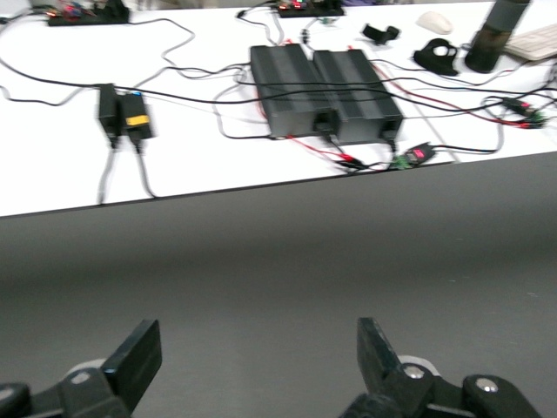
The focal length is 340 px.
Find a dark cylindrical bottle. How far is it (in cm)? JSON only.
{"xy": [490, 41], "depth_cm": 77.2}
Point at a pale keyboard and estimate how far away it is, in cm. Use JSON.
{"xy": [534, 45], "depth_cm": 87.5}
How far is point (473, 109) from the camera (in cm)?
71.7
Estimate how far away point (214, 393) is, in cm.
35.6
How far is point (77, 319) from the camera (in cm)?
39.5
